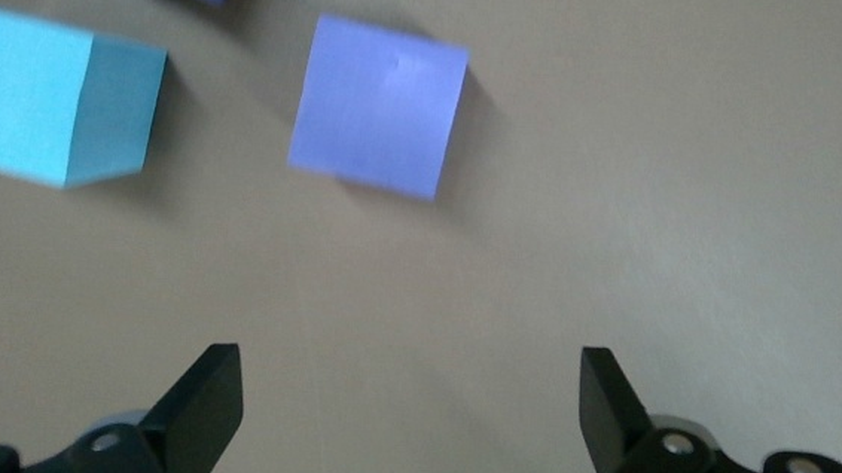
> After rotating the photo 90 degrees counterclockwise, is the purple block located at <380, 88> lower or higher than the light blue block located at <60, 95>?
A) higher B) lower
A
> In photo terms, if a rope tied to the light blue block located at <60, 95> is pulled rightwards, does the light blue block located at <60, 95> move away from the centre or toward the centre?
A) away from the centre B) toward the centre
B
